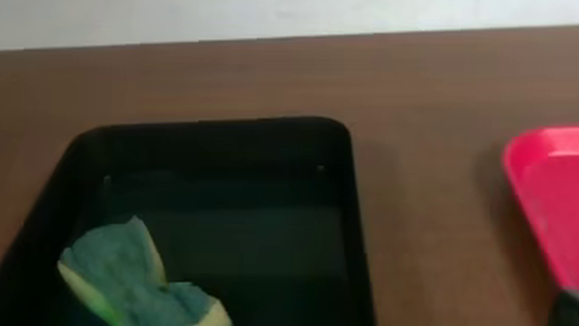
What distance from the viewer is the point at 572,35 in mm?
580

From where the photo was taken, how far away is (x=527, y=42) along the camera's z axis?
1.874ft

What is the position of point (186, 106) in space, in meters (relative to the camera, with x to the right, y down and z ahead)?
(-0.090, -0.049, 0.509)

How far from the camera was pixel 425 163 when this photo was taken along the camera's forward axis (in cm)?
42.1

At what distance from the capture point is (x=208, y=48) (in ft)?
1.988

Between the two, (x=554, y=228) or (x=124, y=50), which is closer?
(x=554, y=228)

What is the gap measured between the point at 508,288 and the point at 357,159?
14.3 cm

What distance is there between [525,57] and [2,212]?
45.8cm

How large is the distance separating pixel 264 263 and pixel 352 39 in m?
0.328

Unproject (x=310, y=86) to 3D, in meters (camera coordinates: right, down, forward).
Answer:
(0.018, -0.068, 0.524)

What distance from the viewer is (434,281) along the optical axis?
33.2 centimetres

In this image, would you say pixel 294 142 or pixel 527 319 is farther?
pixel 294 142

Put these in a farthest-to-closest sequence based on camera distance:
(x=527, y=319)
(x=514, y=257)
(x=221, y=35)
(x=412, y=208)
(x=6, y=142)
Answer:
(x=221, y=35), (x=6, y=142), (x=412, y=208), (x=514, y=257), (x=527, y=319)

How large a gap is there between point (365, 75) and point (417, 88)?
0.051 metres

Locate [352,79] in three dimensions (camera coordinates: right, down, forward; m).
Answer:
(0.056, -0.076, 0.532)

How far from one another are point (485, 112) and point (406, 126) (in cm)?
6.6

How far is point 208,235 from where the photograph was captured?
0.367 m

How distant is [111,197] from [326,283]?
0.541ft

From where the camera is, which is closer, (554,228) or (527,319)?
(527,319)

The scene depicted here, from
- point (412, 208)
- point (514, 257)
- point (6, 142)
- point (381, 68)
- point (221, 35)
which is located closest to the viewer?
point (514, 257)

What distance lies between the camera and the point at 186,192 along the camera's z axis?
403mm

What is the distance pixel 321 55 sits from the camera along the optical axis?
0.576 meters

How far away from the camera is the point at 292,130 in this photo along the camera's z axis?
39.8cm
